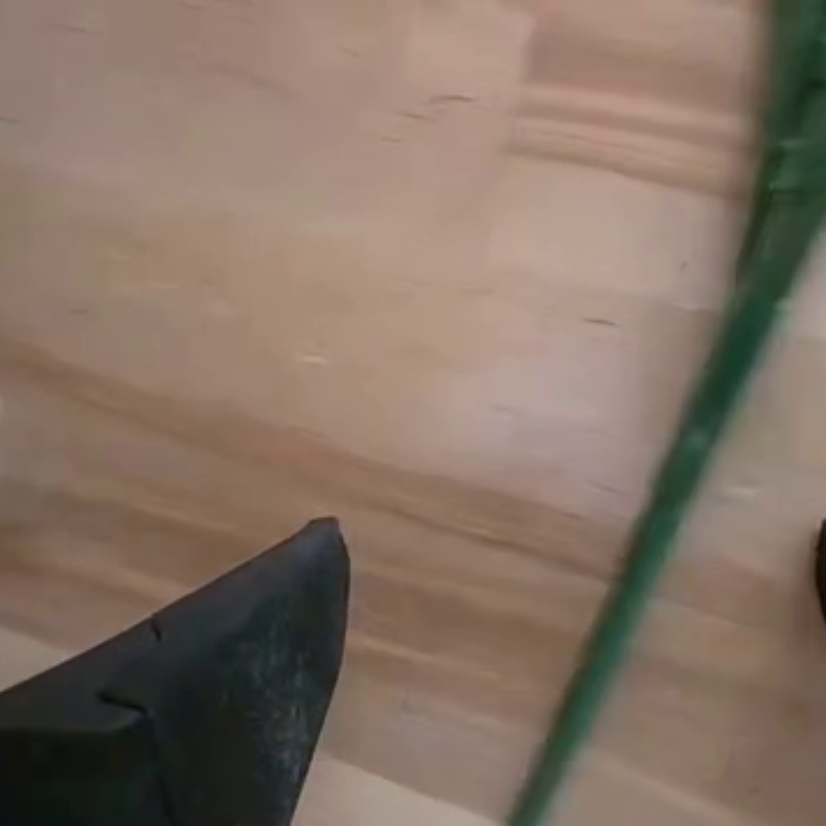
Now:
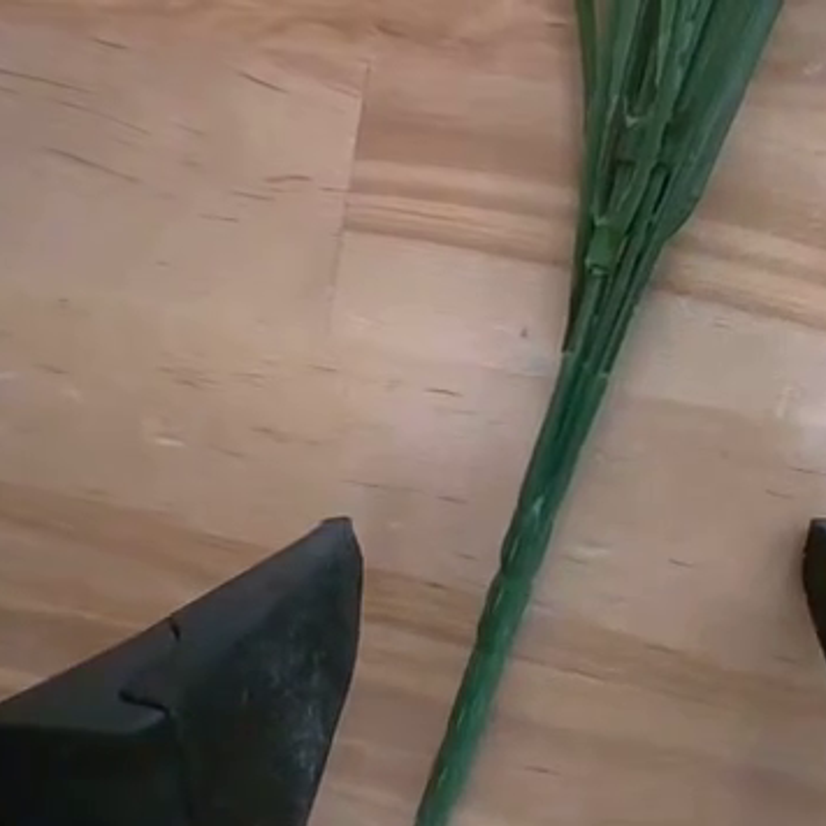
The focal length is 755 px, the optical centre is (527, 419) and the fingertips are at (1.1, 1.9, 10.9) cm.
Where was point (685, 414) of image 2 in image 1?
out of view
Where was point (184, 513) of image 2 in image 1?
[327, 432]
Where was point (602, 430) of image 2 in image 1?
[764, 368]
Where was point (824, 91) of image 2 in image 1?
out of view
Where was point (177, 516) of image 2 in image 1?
[320, 434]
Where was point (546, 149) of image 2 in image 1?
[726, 77]
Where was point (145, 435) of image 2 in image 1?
[291, 352]
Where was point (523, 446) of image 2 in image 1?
[678, 382]
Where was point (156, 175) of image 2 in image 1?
[319, 93]
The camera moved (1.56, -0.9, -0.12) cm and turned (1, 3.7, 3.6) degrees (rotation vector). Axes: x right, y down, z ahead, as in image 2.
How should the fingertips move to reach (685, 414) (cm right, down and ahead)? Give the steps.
In image 1: out of view, so can't triangulate
Depth by eye ≈ 11.1 cm
Right of the camera = (x - centre x) · depth / focal length = (685 - 527) · 11.1 / 755 = 2.3 cm
Down from the camera = (y - centre y) · depth / focal length = (414 - 419) · 11.1 / 755 = -0.1 cm
From the fingertips = (right, down, depth) - fingertips = (2.3, -0.1, 11.1) - (1.1, 1.9, 10.9) = (1.2, -2.0, 0.2) cm
Is that point where the fingertips would close? maybe
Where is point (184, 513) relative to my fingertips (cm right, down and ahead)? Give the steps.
In image 1: (327, 432)
Lens distortion: small
Corrected for the turn = (327, 432) rotated by (-1, -3.7, -3.6) degrees = (275, 460)
Parallax in x = 275 - 184 = 91 px
Pixels from centre = 275 - 527 = -252 px
Depth = (focal length · move right - pixels from centre · move ahead) / parallax = (755 · 1.56 - (-252) · (-0.12)) / 91 = (1177.8 - 30.24) / 91 = 1147.56 / 91 = 12.6 cm
Right of the camera = (x - centre x) · depth / focal length = (184 - 527) · 12.6 / 755 = -5.7 cm
Down from the camera = (y - centre y) · depth / focal length = (513 - 419) · 12.6 / 755 = 1.6 cm
From the fingertips = (right, down, depth) - fingertips = (-5.7, 1.6, 12.6) - (1.1, 1.9, 10.9) = (-6.8, -0.3, 1.7) cm
Is that point where the fingertips would close? no
